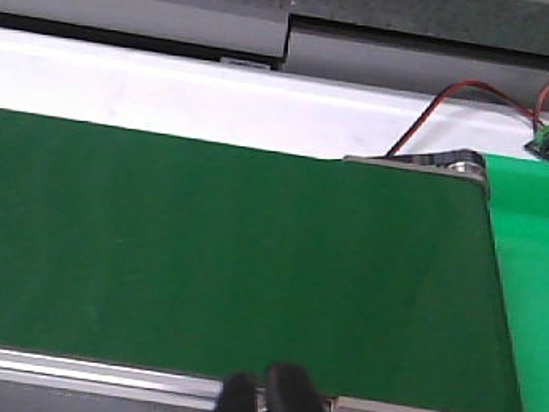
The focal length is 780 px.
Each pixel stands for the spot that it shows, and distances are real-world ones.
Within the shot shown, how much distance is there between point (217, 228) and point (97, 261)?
5.8cm

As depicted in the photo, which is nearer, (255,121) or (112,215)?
(112,215)

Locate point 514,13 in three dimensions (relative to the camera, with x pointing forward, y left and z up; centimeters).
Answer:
(52.9, -15.9, 12.8)

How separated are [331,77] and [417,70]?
0.063 meters

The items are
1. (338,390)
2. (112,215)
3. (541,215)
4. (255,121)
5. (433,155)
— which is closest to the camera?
(338,390)

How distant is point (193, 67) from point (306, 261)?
0.870 feet

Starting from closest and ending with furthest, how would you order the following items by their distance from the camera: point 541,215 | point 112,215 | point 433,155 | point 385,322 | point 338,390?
point 338,390, point 385,322, point 112,215, point 433,155, point 541,215

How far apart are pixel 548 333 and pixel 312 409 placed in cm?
36.8

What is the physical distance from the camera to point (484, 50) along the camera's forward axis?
57.3 cm

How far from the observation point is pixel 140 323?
0.320 meters

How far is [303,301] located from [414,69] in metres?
0.293

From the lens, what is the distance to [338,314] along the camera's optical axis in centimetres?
33.8

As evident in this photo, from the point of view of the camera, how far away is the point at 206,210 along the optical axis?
1.227 ft

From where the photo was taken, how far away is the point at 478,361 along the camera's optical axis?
328 mm

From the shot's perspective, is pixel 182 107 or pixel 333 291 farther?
pixel 182 107

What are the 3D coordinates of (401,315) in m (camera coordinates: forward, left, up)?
(0.342, -0.055, -0.048)

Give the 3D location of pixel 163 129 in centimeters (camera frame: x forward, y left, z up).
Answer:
(52.1, 7.4, 5.1)

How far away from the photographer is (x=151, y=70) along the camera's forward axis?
56.8 cm

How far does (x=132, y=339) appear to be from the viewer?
1.030 ft

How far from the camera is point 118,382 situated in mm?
306

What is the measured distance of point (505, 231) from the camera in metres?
0.491

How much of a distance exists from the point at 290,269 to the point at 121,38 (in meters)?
0.305

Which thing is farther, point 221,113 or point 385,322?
point 221,113
